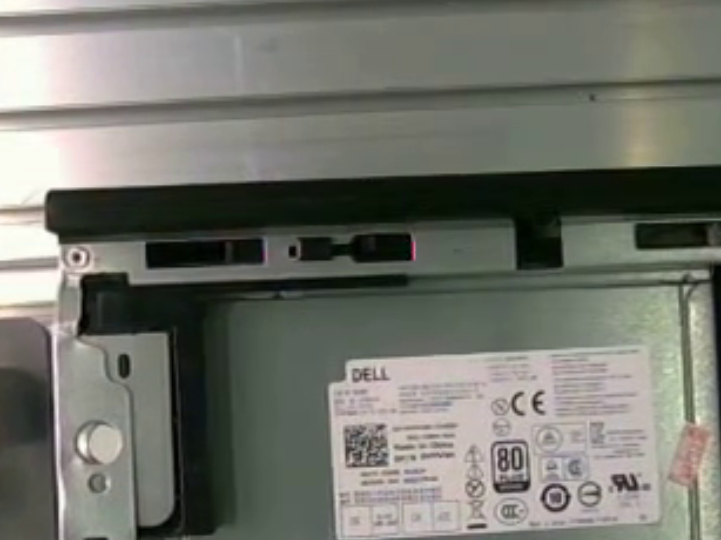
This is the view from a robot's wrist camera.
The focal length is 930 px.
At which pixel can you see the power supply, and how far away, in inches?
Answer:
x=440, y=454, 9 inches
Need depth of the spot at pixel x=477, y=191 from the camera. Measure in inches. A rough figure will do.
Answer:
8 inches
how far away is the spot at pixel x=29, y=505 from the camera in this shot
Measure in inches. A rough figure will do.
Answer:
14 inches
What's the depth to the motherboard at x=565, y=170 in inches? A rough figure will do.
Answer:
I don't see any motherboard in this image.
